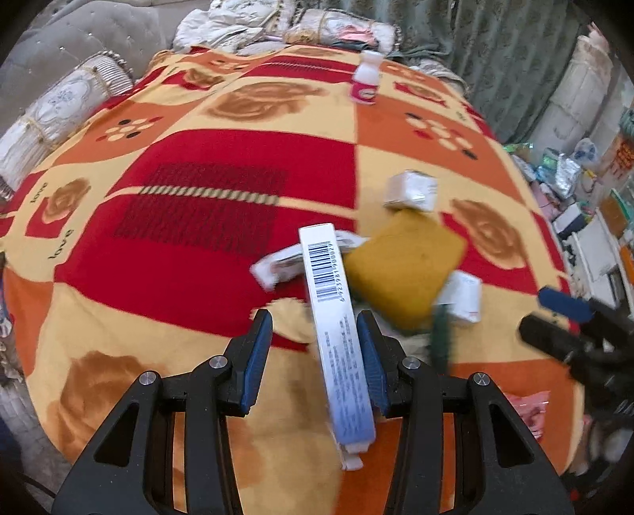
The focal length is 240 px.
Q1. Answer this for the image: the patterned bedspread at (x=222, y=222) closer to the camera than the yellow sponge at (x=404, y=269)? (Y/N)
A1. N.

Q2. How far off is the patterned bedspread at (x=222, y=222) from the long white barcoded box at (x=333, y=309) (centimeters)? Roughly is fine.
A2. 14

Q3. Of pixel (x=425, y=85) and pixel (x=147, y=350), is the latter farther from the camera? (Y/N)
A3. N.

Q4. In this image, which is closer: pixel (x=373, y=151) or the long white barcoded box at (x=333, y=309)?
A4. long white barcoded box at (x=333, y=309)

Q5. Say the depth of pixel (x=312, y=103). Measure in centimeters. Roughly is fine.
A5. 34

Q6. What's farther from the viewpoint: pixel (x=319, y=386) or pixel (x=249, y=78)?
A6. pixel (x=249, y=78)

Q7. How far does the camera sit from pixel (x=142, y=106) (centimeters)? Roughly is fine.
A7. 41

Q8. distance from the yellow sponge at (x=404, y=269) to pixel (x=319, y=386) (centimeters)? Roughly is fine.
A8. 9

